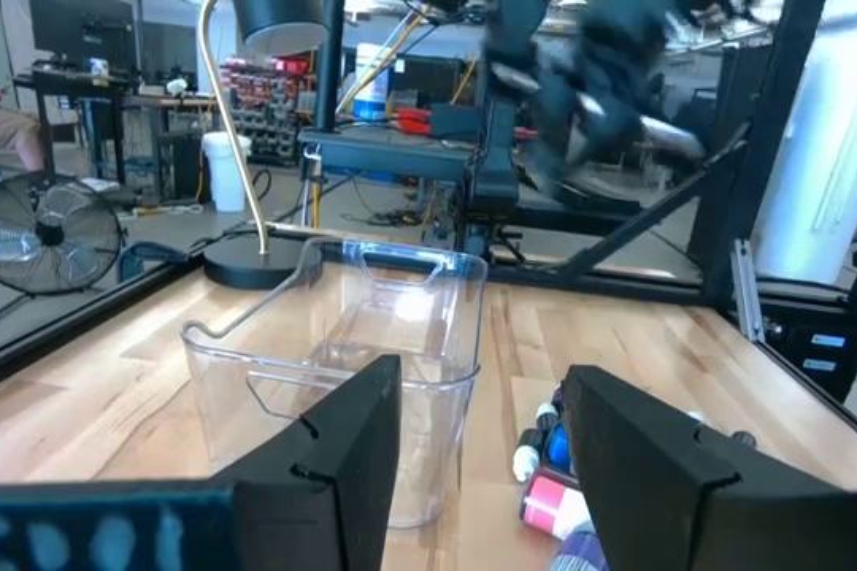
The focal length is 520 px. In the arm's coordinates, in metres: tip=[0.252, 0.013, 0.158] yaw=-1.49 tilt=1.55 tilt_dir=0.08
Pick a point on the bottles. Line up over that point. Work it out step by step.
Bottles: pixel (554, 475)
Spot straight below the gripper: below the picture
Offset right in the picture: about 0.072 m
Offset up in the picture: about 0.146 m
Picture right, in the arm's axes = (cos(yaw), sin(yaw)) = (cos(-1.49), sin(-1.49)) = (0.081, -0.997)
Picture up, in the arm's axes = (-sin(yaw), cos(yaw)) = (0.997, 0.081)
Move = offset right * picture right + offset up * picture up = 0.072 * (0.081, -0.997) + 0.146 * (0.997, 0.081) = (0.151, -0.060) m
Goal = tip + move = (0.252, 0.013) + (0.151, -0.060) = (0.403, -0.047) m
Length of the move = sqrt(0.151^2 + (-0.060)^2) = 0.162 m
Lined up already (within 0.02 m)? 0.162 >= 0.02, so no
